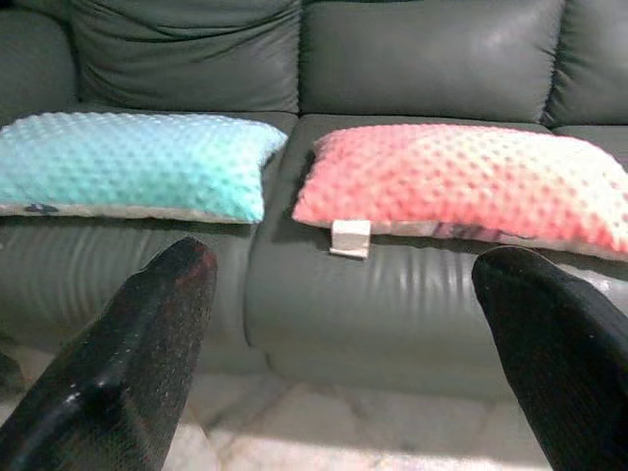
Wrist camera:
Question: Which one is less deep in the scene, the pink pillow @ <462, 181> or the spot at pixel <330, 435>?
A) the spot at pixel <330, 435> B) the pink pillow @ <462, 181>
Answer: B) the pink pillow @ <462, 181>

